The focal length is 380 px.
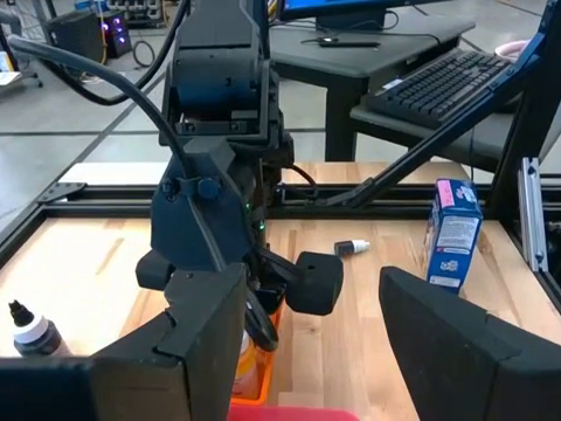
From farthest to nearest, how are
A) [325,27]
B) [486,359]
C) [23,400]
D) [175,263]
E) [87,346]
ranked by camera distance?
[325,27]
[87,346]
[175,263]
[486,359]
[23,400]

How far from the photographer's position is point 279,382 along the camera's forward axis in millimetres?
377

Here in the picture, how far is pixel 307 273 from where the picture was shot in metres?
0.311

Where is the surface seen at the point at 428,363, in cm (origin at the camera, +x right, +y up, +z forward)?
(3.1, -3.2, 7.9)

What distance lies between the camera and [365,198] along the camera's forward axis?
57.4cm

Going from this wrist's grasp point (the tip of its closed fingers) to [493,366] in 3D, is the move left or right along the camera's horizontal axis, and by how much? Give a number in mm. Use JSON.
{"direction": "right", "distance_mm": 24}

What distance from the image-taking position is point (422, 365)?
8.1 cm

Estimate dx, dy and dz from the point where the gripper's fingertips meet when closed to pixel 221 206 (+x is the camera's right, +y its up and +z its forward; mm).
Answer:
(-44, 23, 112)

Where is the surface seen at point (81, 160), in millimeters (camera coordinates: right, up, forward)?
(-1384, 345, 2615)

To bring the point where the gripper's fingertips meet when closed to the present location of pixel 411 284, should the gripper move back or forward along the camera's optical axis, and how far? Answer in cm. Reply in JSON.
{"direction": "back", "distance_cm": 1.8}

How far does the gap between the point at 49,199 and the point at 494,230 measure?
0.707 meters

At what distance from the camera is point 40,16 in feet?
12.992

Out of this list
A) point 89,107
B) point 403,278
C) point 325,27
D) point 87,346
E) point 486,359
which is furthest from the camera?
point 89,107

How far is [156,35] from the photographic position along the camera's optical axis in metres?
5.131

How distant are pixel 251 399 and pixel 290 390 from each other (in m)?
0.060

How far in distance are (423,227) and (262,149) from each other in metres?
0.388

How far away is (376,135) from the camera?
0.779 m

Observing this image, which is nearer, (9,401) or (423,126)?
(9,401)

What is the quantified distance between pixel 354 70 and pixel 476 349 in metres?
0.768

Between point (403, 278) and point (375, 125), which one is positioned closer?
point (403, 278)

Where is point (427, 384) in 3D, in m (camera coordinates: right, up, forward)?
(0.031, -0.037, 0.080)

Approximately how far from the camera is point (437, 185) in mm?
436

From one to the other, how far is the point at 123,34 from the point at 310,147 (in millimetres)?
3396

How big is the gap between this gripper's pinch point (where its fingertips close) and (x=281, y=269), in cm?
19.6

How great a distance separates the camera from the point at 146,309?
1.506 ft

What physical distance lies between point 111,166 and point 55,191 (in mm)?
120

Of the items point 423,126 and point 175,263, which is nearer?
point 175,263
